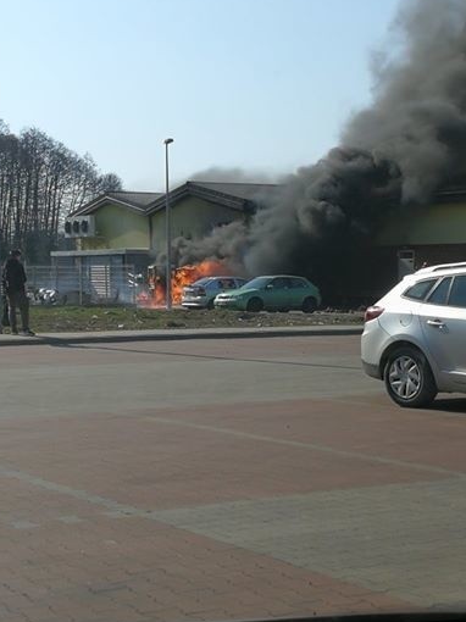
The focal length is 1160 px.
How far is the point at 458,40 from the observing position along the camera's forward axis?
178ft

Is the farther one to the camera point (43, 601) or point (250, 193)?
point (250, 193)

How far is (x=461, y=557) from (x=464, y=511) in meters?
1.27

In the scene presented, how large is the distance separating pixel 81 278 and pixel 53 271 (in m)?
2.31

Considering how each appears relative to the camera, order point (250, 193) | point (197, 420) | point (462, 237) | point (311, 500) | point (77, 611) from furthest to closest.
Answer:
point (250, 193) → point (462, 237) → point (197, 420) → point (311, 500) → point (77, 611)

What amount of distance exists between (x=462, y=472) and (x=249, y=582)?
3.63m

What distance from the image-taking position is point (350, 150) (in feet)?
179

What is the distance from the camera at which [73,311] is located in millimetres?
40269

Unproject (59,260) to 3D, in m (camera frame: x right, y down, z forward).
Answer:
(-10.36, -3.02, 69.29)

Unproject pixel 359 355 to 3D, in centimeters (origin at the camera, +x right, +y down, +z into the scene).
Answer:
(238, 84, 2198)

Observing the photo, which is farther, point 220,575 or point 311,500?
point 311,500

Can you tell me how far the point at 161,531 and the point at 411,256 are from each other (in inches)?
1801

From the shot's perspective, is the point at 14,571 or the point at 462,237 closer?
the point at 14,571

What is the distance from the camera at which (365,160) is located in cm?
5341

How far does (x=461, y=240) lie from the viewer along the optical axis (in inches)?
1974

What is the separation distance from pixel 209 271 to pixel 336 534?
4648 centimetres

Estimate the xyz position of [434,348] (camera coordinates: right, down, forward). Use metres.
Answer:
(2.14, 0.39, 12.35)

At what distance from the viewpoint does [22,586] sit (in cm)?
574

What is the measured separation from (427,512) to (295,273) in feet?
149

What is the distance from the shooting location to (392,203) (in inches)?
2070

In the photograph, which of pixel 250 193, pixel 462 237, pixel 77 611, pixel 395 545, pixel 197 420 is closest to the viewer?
pixel 77 611

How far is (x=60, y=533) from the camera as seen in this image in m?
6.92

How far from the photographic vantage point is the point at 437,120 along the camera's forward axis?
52.4 m
